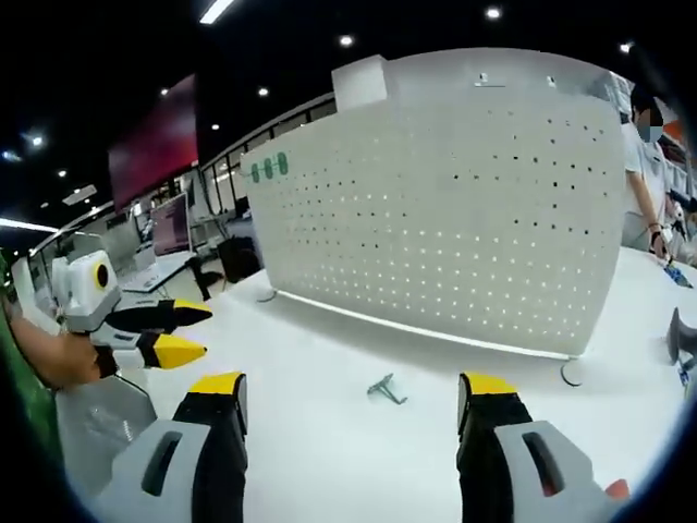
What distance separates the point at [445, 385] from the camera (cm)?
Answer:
Maybe 26.6 cm.
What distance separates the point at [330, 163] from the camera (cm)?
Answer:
Maybe 34.0 cm.
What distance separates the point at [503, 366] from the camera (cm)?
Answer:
Maybe 26.3 cm.
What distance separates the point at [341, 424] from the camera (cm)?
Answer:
Maybe 23.8 cm.
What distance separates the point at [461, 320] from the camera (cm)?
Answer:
Maybe 32.2 cm.
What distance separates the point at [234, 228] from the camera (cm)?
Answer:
Maybe 266.4 cm.
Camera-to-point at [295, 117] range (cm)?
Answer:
I'd estimate 359.0 cm.
